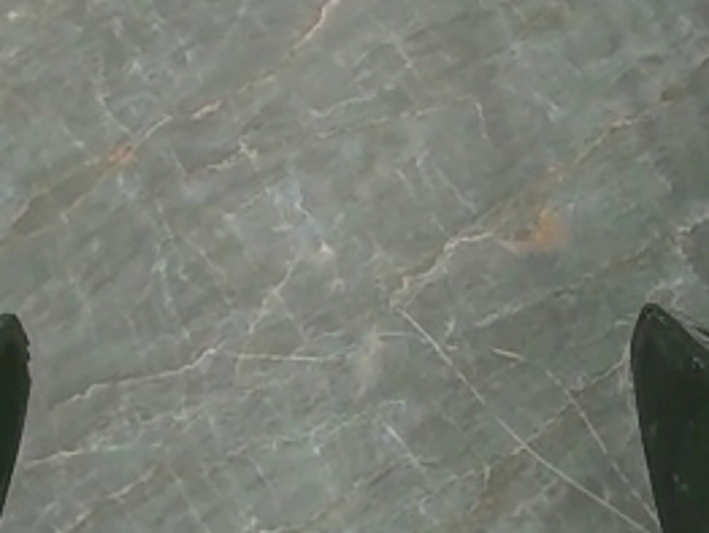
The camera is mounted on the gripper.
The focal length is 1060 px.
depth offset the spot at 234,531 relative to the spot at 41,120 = -7.9 centimeters
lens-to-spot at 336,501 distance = 38.3 centimeters
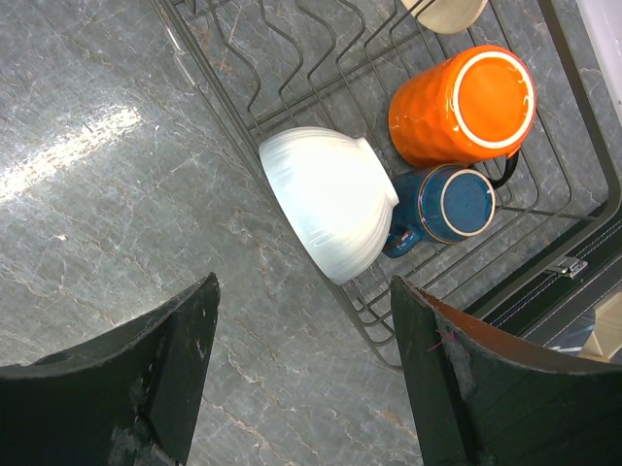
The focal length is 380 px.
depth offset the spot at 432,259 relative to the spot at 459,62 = 10.5 centimeters
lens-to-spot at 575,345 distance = 36.8 centimeters
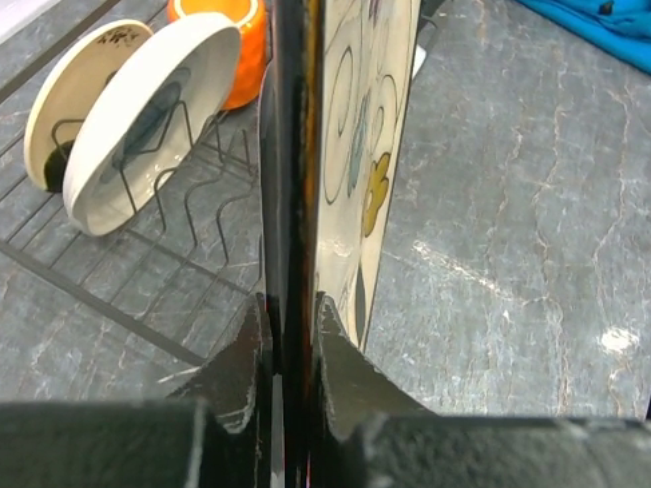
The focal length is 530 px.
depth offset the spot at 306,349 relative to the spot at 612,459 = 6.9 centimeters
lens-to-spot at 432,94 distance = 56.2 centimeters
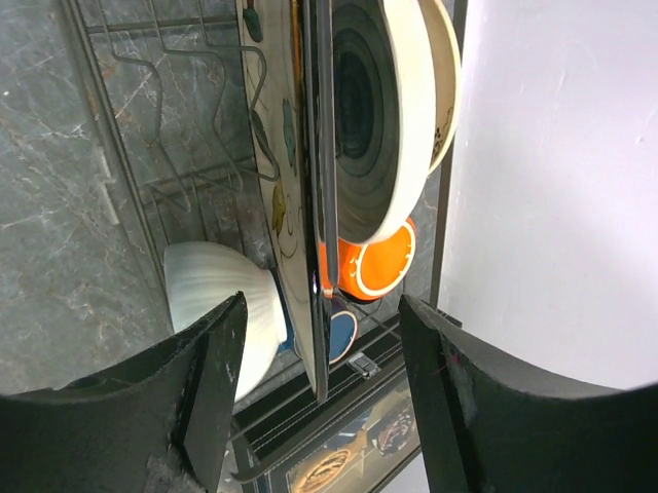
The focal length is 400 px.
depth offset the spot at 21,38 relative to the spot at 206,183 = -10.2 centimeters
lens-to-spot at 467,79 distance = 50.3 centimeters
